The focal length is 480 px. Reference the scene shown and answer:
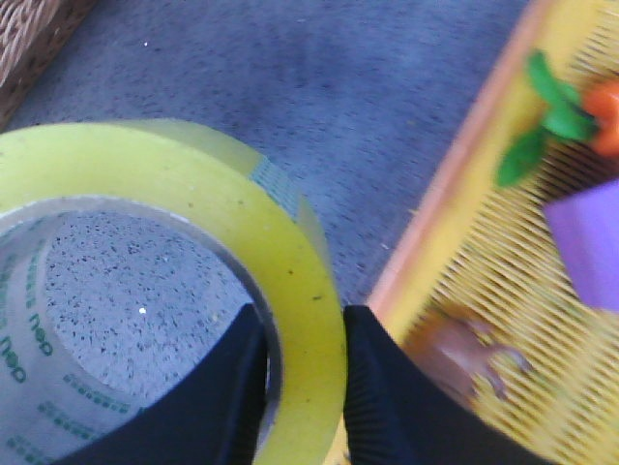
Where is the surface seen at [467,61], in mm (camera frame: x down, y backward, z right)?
(-101, -304, 102)

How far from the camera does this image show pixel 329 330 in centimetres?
10.3

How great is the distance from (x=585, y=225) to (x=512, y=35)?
0.135 meters

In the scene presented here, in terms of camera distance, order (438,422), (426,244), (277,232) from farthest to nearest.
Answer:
(426,244) > (277,232) > (438,422)

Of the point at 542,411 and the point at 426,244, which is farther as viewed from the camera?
the point at 542,411

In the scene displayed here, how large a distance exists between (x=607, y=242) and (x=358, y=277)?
0.423ft

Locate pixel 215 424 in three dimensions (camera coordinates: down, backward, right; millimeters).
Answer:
(28, -65, -12)

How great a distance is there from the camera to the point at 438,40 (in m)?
0.307

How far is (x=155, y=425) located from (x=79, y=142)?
2.26 inches

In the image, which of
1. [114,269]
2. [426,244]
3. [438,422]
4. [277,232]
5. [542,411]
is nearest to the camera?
[438,422]

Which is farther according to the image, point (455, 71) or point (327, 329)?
point (455, 71)

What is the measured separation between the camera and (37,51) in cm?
29.1

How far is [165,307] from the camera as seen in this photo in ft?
0.957

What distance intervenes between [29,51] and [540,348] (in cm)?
34.2

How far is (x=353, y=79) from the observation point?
12.06 inches

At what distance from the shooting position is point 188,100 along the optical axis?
0.308 meters

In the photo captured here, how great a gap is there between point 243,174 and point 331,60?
23.2 cm

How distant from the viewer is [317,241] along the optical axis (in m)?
0.116

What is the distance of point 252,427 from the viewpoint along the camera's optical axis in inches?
3.30

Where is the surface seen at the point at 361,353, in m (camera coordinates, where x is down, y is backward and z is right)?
(0.025, -0.091, 0.010)

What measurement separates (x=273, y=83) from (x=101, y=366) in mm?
204

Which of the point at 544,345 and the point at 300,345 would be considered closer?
the point at 300,345

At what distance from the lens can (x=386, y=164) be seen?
296mm
